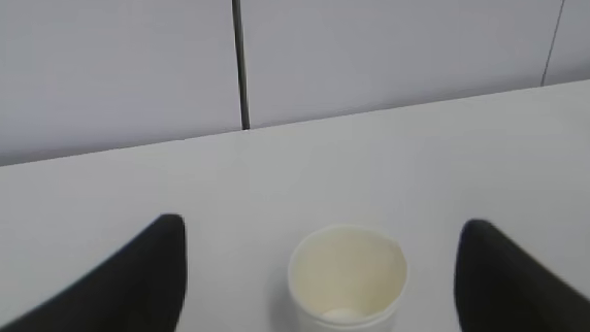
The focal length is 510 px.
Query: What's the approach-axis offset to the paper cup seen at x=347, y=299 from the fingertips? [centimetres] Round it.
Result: 19
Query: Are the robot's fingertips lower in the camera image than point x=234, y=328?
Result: no
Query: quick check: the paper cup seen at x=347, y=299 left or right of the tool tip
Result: right
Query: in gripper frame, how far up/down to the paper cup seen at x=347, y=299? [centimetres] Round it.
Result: 19 down
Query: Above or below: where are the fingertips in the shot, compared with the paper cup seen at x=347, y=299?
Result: above
